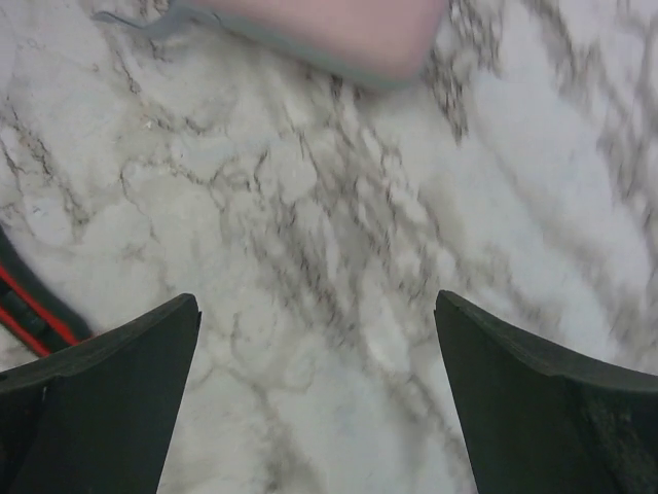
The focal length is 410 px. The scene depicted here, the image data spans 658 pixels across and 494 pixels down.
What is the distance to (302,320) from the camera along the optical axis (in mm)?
277

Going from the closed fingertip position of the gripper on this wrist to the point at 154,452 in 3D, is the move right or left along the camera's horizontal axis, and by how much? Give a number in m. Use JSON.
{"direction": "left", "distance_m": 0.044}

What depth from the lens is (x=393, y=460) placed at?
0.918 ft

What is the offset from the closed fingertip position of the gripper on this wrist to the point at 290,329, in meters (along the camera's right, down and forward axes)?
(-0.022, 0.035, 0.128)

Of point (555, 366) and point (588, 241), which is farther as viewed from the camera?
point (588, 241)

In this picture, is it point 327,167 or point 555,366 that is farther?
point 327,167

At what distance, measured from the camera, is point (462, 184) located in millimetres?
281

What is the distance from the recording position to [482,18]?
280 millimetres

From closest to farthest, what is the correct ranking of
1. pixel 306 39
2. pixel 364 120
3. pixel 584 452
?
pixel 584 452, pixel 306 39, pixel 364 120

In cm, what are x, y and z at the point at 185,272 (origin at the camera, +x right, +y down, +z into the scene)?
(-9.9, 1.6, 27.4)

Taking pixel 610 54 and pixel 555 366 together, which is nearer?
pixel 555 366

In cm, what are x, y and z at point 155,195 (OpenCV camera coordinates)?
(-11.9, -3.7, 27.2)

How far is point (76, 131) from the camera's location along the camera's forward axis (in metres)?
0.270

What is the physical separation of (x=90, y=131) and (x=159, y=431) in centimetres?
23.3

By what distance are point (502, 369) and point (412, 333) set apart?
0.191 meters

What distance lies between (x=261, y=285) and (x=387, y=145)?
0.423 ft

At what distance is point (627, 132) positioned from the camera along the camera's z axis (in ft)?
0.935

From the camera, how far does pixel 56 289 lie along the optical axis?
0.886 ft

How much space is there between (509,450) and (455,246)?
20.2 cm

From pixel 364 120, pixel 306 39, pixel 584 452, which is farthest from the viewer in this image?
pixel 364 120

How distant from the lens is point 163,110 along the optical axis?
272mm

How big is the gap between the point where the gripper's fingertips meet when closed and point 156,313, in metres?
0.054

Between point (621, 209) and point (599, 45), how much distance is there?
0.117 metres

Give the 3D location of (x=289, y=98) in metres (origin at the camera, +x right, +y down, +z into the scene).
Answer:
(-0.029, -0.103, 0.275)

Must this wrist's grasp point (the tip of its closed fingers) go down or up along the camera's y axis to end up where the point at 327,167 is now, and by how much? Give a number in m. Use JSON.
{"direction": "up", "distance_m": 0.076}

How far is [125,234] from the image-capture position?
0.272 metres

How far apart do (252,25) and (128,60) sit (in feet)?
0.298
